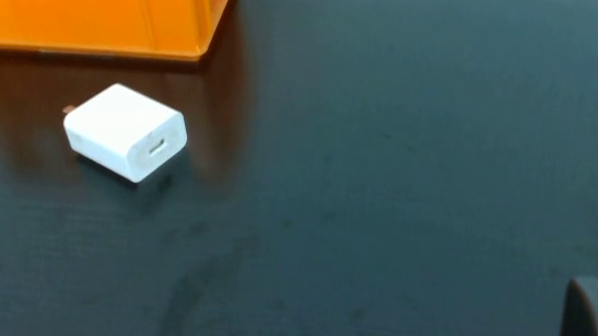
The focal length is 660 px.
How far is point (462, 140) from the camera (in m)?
0.44
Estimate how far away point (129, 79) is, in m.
0.48
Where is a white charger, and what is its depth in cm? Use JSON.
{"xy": [129, 132], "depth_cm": 39.5}
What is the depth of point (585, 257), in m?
0.37
